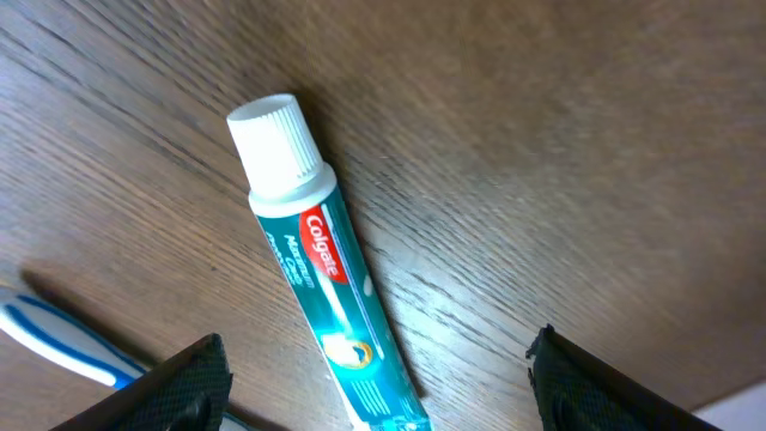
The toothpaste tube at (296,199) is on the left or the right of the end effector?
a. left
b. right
a
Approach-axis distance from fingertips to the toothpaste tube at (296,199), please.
1.2 centimetres
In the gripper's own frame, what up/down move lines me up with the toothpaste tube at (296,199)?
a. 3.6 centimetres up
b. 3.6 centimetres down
a
